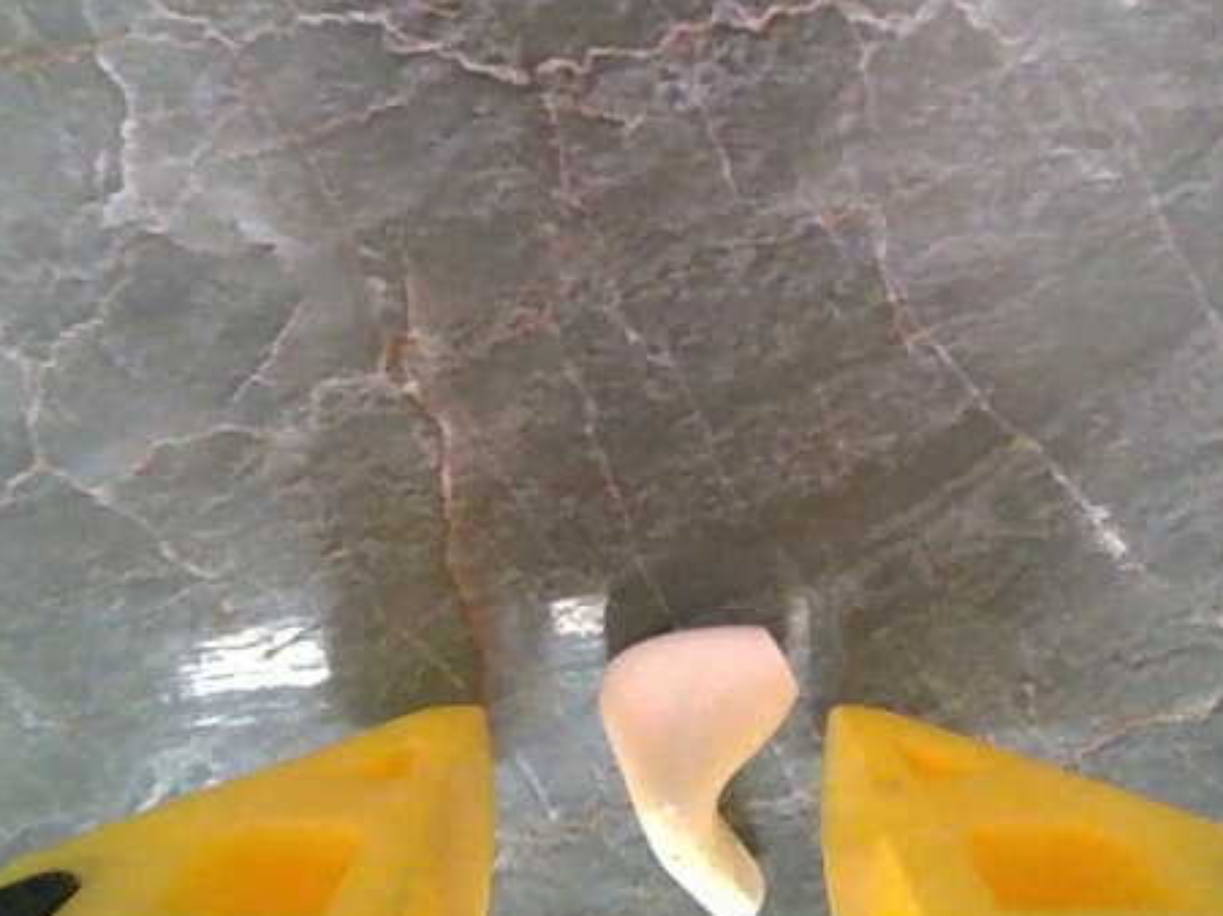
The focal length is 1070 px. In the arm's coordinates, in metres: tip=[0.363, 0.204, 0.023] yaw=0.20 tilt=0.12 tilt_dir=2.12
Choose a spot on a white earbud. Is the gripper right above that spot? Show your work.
White earbud: pixel (694, 759)
Going straight down, the gripper lands at: (662, 757)
Error right in the image ≈ 0.002 m
Error up in the image ≈ 0.002 m
Image right, in the arm's axes = (cos(yaw), sin(yaw)) = (cos(0.20), sin(0.20)) = (0.980, 0.199)
Image up, in the arm's axes = (-sin(yaw), cos(yaw)) = (-0.199, 0.980)
Move = error right × image right + error up × image up = 0.002 × (0.980, 0.199) + 0.002 × (-0.199, 0.980) = (0.002, 0.002) m
Target = tip + move = (0.363, 0.204) + (0.002, 0.002) = (0.365, 0.206) m
Length of the move = √(0.002² + 0.002²) = 0.003 m
Lined up (within 0.02 m)? 0.003 < 0.02, so yes
